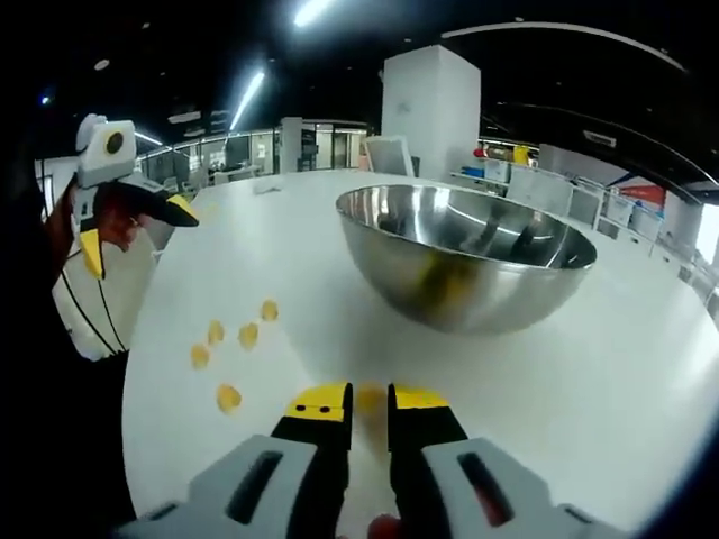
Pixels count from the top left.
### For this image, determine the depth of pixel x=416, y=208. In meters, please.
The depth of pixel x=416, y=208 is 0.229 m.

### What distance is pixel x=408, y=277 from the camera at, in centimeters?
From where the picture was taken, pixel x=408, y=277 is about 10.6 cm away.

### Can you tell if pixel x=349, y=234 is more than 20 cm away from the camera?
No.

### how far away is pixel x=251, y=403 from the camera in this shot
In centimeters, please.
Pixel x=251, y=403 appears at a camera distance of 10.8 cm.

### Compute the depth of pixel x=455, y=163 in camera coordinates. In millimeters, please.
Pixel x=455, y=163 appears at a camera distance of 2867 mm.

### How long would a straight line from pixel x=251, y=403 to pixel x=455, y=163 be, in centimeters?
The segment joining pixel x=251, y=403 and pixel x=455, y=163 has a length of 339.0 cm.

